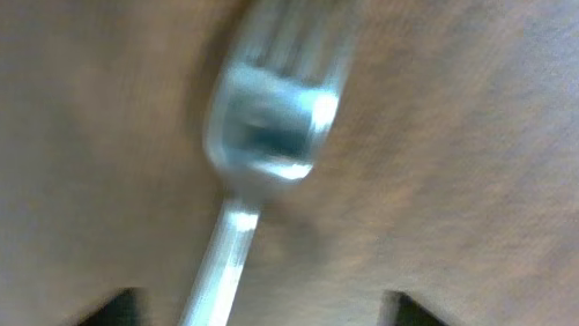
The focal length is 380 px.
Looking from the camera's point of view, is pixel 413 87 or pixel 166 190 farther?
pixel 166 190

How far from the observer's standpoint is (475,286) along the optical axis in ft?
0.383

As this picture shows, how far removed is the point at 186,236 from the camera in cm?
12.7

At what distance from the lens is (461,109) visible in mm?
98

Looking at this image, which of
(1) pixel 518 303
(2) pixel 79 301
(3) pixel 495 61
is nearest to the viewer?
(3) pixel 495 61

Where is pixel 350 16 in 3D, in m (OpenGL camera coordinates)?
(0.015, 0.036, -0.094)

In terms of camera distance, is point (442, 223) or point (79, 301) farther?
point (79, 301)

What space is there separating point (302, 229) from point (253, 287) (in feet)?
0.100

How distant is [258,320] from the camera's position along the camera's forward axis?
136mm

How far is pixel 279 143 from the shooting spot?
102mm

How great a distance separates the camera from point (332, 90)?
0.100m

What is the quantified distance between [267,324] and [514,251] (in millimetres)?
84

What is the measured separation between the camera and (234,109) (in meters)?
0.100

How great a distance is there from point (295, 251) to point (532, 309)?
0.073 meters

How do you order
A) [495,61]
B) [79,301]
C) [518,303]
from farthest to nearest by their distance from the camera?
[79,301], [518,303], [495,61]

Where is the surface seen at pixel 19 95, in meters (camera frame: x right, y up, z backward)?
(-0.089, 0.022, -0.117)

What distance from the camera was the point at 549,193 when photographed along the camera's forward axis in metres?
0.103

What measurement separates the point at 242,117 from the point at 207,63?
0.062 ft

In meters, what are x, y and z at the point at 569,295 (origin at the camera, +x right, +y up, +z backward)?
(0.081, -0.038, -0.113)

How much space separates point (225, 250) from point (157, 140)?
4.3 centimetres

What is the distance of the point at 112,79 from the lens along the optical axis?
0.360ft

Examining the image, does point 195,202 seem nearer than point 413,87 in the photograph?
No
